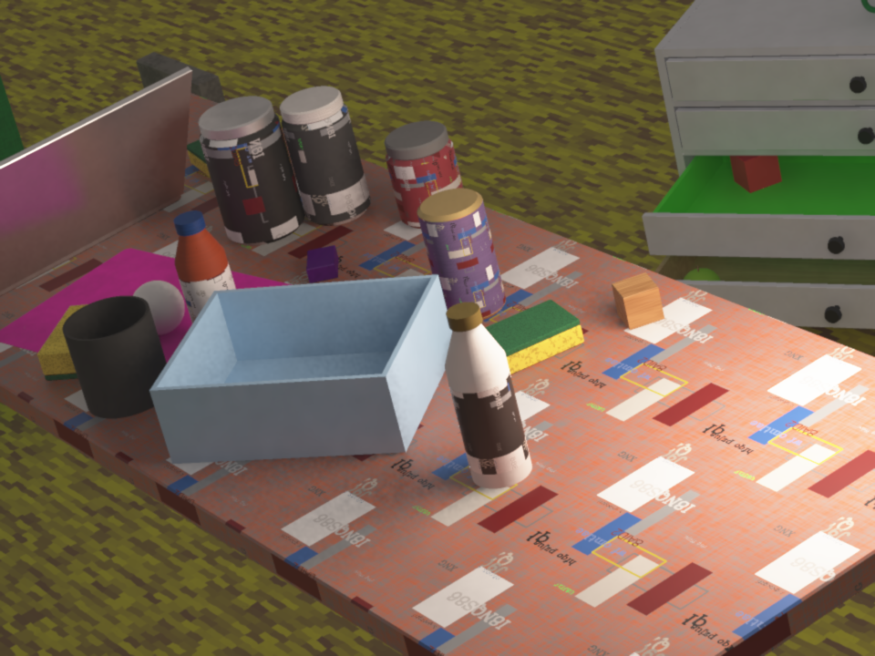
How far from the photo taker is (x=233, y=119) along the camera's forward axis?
9.443 ft

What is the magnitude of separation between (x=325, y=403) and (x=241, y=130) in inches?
19.76

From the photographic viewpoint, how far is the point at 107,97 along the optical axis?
6022mm

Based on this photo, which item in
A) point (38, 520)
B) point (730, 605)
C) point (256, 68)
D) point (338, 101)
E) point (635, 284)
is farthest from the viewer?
point (256, 68)

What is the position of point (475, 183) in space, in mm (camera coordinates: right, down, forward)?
(74, -281, 5191)

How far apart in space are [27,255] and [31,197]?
9.4 centimetres

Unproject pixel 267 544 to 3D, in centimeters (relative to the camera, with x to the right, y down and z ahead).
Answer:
(-15.2, 19.3, 238.0)

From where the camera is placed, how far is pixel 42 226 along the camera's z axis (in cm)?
292.9

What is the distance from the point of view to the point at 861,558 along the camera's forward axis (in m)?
2.16

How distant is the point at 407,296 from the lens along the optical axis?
260.1cm

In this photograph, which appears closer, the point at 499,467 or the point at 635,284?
the point at 499,467

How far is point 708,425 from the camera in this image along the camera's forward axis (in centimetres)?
239.3

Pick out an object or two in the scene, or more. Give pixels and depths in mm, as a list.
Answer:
- can [462,250]: 2618 mm
- ball [163,304]: 2755 mm

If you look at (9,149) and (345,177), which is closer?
(345,177)

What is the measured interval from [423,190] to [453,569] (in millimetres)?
668

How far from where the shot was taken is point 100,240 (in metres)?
3.03

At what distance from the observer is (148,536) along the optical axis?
4.29 meters

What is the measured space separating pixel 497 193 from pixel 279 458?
2661 millimetres
